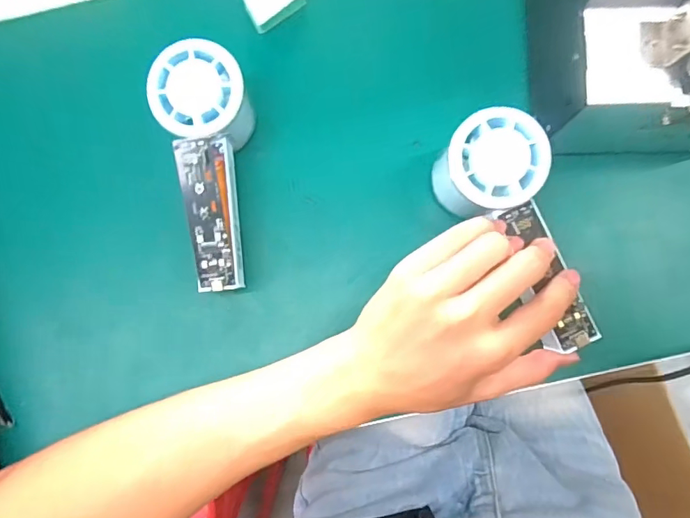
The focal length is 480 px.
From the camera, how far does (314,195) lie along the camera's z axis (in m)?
0.354

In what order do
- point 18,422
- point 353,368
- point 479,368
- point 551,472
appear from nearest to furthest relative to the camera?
point 479,368, point 353,368, point 18,422, point 551,472

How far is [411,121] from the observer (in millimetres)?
373

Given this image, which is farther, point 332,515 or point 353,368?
point 332,515

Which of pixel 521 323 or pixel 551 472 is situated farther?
pixel 551 472

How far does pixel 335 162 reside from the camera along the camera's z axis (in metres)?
0.363

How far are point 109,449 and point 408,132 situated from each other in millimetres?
294

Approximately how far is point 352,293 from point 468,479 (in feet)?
0.810

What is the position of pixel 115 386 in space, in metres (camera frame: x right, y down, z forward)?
(-0.162, 0.090, 0.327)

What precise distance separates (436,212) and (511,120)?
8.4 centimetres

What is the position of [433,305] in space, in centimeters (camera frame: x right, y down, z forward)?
(4.6, 2.5, 25.5)

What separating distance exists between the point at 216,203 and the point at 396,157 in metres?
0.144

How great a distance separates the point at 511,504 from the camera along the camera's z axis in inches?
17.39

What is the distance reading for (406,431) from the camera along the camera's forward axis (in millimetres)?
517

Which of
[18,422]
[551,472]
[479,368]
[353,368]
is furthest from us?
[551,472]

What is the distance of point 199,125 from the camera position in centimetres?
29.5

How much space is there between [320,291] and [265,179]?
8.9cm

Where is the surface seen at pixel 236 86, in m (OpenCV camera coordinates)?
(-0.066, -0.105, 0.297)

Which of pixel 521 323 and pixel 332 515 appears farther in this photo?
pixel 332 515

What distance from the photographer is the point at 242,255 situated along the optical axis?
32.7cm

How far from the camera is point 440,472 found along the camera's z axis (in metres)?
0.463

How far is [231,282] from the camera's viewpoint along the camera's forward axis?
304 millimetres

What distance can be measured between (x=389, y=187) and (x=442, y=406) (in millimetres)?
160
